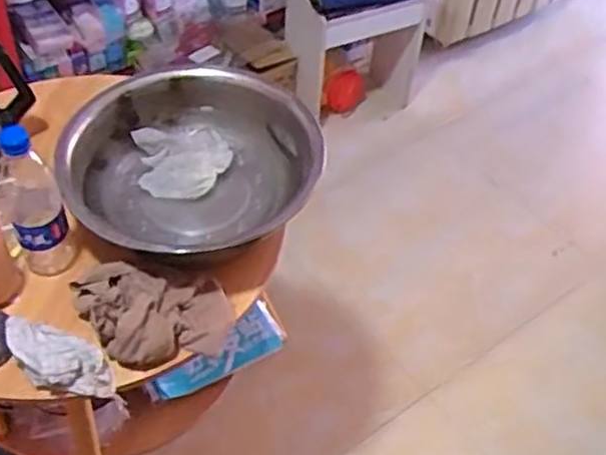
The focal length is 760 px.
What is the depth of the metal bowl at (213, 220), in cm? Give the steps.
Edges: (54, 161), (326, 161)
Actual span ≈ 36.3 cm
Apparent span = 326 - 54 = 272 px
Distance = focal length × actual span / apparent span = 760 × 36.3 / 272 = 101.4 cm
